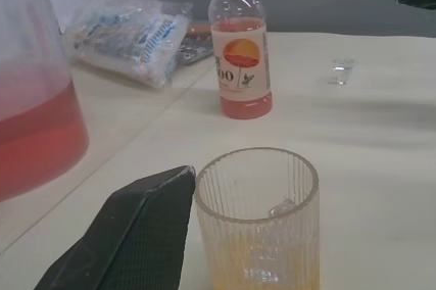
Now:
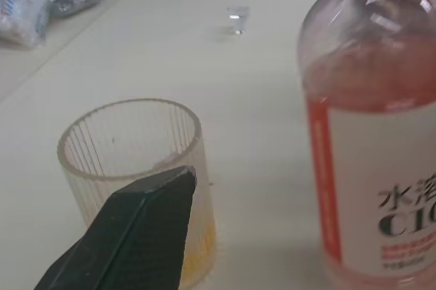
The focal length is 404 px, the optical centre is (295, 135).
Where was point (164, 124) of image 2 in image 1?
[282, 171]
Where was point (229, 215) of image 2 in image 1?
[331, 265]
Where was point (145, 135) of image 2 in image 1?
[263, 180]
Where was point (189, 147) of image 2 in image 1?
[308, 198]
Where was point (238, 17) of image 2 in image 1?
[343, 69]
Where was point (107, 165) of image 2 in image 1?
[229, 206]
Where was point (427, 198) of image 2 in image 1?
out of view
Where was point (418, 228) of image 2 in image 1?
out of view
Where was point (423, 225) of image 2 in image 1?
out of view
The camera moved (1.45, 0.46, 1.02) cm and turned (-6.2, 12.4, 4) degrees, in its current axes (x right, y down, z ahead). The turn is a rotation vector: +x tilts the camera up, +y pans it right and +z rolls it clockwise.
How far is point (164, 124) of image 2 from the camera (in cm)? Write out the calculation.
Match in image 1: (282, 171)
Lens distortion: small
Without the rotation = (282, 171) rotated by (6.2, -12.4, -4) degrees = (194, 131)
Parallax in x = 194 - 164 = 30 px
Pixels from centre = 194 - 295 = -101 px
Depth = (focal length · move right - pixels from centre · move ahead) / parallax = (404 · 1.45 - (-101) · 1.02) / 30 = (585.8 - (-103.02)) / 30 = 688.82 / 30 = 23.0 cm
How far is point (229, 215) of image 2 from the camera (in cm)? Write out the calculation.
Match in image 1: (331, 265)
Lens distortion: small
Without the rotation = (331, 265) rotated by (6.2, -12.4, -4) degrees = (251, 219)
Parallax in x = 251 - 229 = 22 px
Pixels from centre = 251 - 295 = -44 px
Depth = (focal length · move right - pixels from centre · move ahead) / parallax = (404 · 1.45 - (-44) · 1.02) / 22 = (585.8 - (-44.88)) / 22 = 630.68 / 22 = 28.7 cm
